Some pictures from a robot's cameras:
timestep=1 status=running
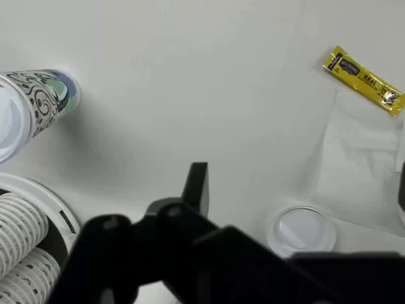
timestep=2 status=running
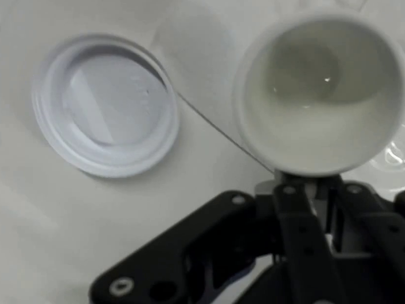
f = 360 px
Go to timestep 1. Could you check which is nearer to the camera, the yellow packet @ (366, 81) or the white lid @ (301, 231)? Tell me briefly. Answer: The yellow packet, I think.
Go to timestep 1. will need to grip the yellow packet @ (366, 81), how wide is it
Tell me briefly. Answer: Looks like 1.0 inches.
